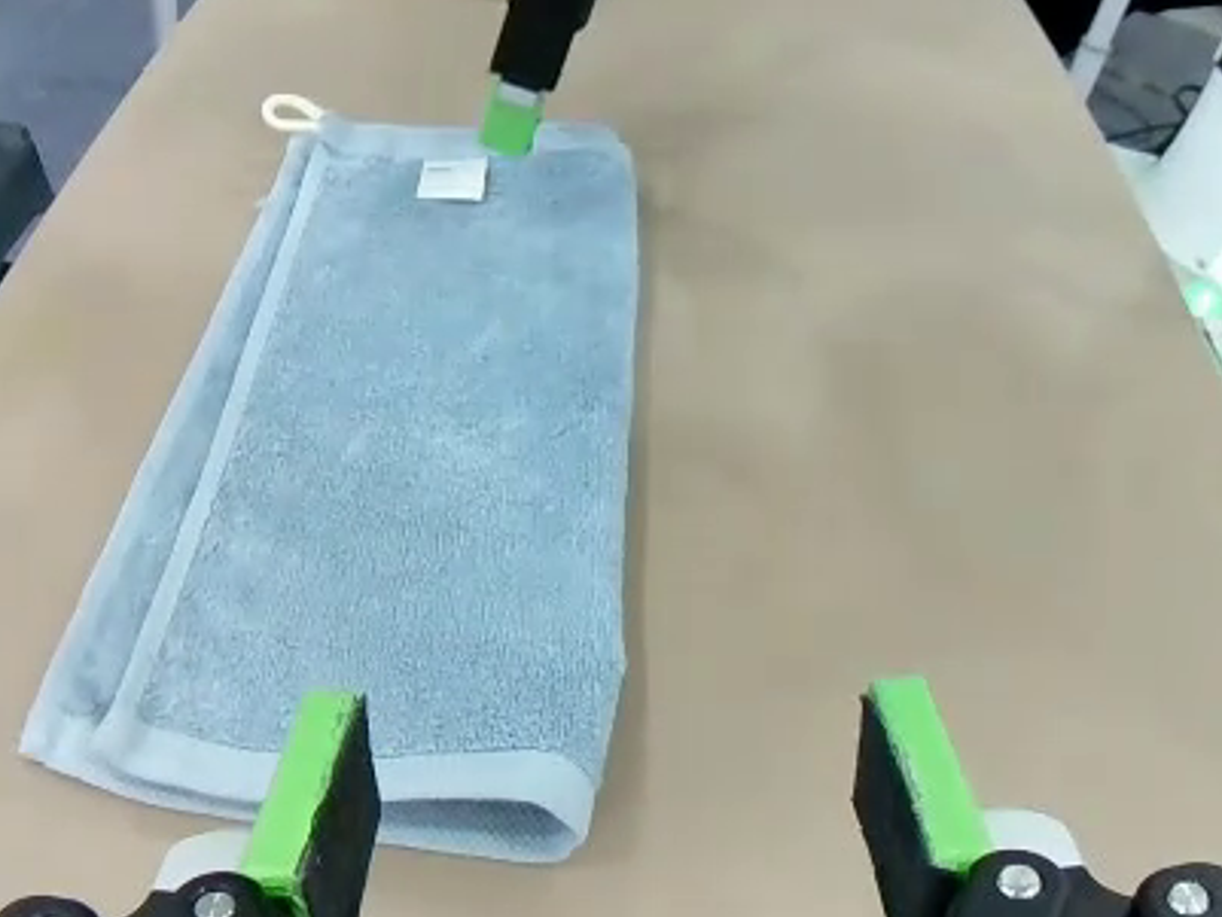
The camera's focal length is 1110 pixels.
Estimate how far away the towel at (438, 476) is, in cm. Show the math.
Actual size ≈ 17.8 cm
Opposite edges: (159, 432), (622, 506)
Size in the image = √((622 - 159)² + (506 - 432)²) = 469 px
Distance = focal length × actual size / size in the image = 1110 × 17.8 / 469 = 42.1 cm
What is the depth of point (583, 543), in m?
0.39
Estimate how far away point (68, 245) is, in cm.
46.3
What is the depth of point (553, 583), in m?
0.38
